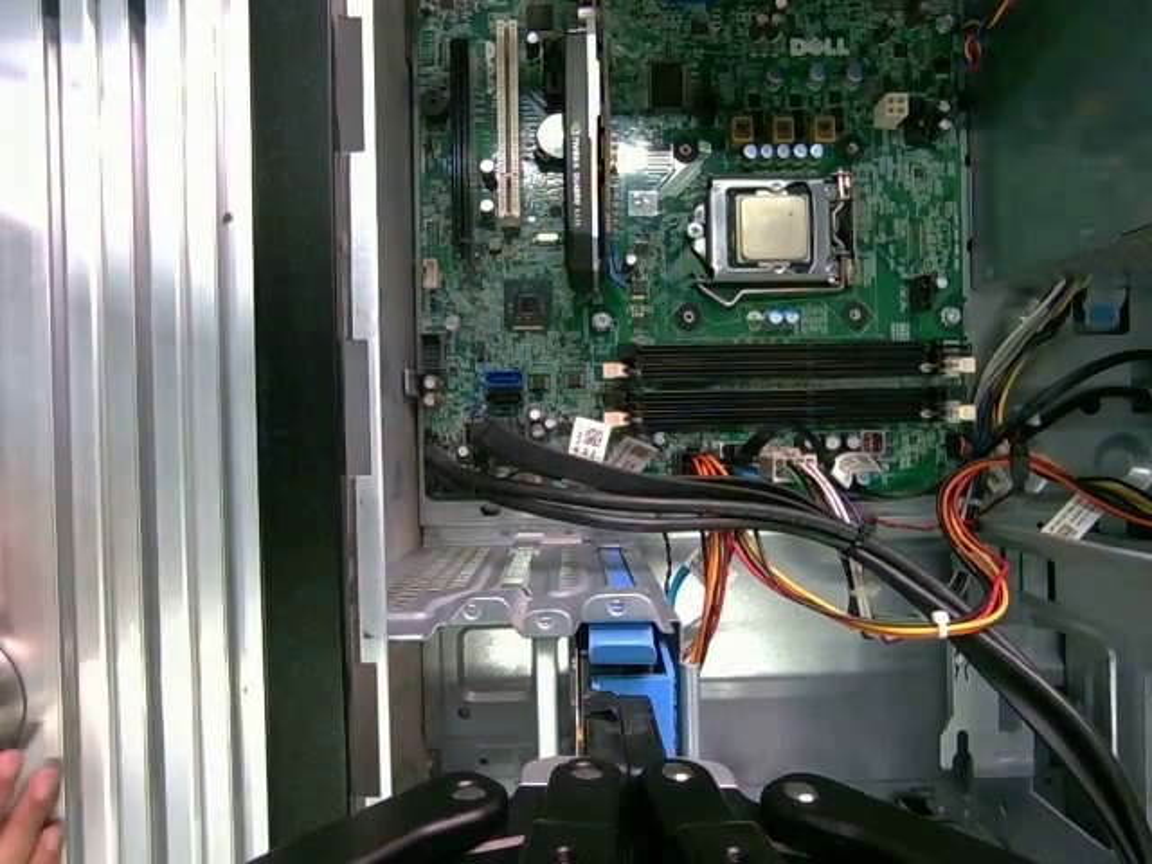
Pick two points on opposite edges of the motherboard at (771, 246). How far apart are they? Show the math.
Actual size ≈ 24.4 cm
Opposite edges: (420, 246), (963, 246)
Size in the image = 963 − 420 = 543 px
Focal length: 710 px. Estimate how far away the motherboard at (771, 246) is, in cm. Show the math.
Distance from the camera = focal length × actual size ÷ size in the image = 710 × 24.4 ÷ 543 = 31.9 cm
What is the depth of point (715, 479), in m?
0.256
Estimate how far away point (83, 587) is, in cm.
33.5
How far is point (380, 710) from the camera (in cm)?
16.8
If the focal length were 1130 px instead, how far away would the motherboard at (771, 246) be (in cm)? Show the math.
Distance from the camera = focal length × actual size ÷ size in the image = 1130 × 24.4 ÷ 543 = 50.8 cm
